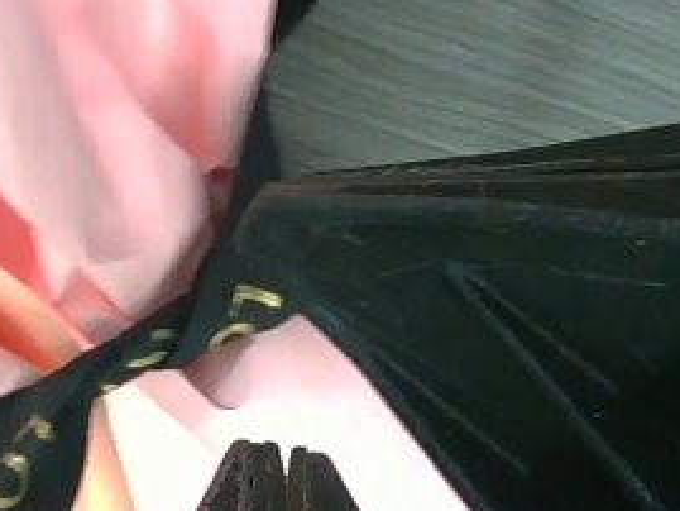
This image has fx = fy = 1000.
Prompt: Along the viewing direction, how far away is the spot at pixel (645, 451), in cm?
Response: About 13.3 cm from the camera.

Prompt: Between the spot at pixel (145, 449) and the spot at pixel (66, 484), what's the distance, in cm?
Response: About 2.4 cm.

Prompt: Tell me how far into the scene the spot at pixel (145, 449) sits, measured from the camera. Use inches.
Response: About 7.5 in from the camera.

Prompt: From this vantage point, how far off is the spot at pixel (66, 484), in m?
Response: Around 0.168 m.

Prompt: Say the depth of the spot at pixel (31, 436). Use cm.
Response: Estimated at 16.7 cm.

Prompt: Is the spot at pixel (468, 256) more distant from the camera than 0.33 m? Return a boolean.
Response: False

